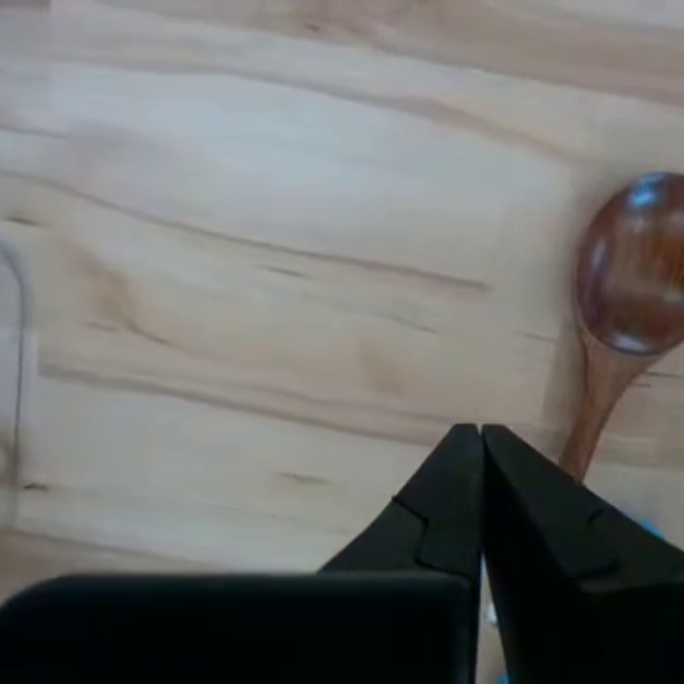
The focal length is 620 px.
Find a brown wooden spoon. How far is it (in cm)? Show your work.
Location: (648, 266)
Edges: (572, 277), (669, 351)
Size in the image = sqrt((669 - 572)**2 + (351 - 277)**2) = 122 px
Actual size ~ 4.7 cm
Distance = focal length * actual size / size in the image = 620 * 4.7 / 122 = 23.9 cm
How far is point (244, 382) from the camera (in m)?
0.262
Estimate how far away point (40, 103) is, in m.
0.241
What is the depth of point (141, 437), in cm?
26.9
